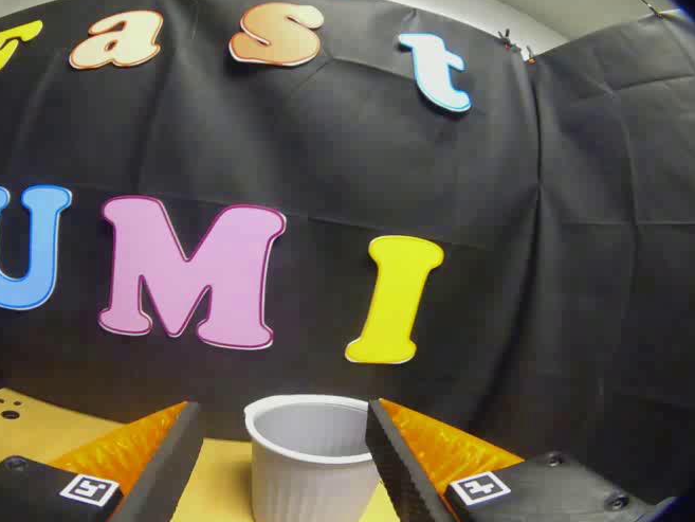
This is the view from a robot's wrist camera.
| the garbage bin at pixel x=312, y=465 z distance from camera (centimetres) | 33 |
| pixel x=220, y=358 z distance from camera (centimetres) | 67 |
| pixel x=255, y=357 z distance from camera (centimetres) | 69 |
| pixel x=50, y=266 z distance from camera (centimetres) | 53 |
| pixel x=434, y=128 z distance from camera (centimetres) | 80 |
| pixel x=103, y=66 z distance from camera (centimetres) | 55 |
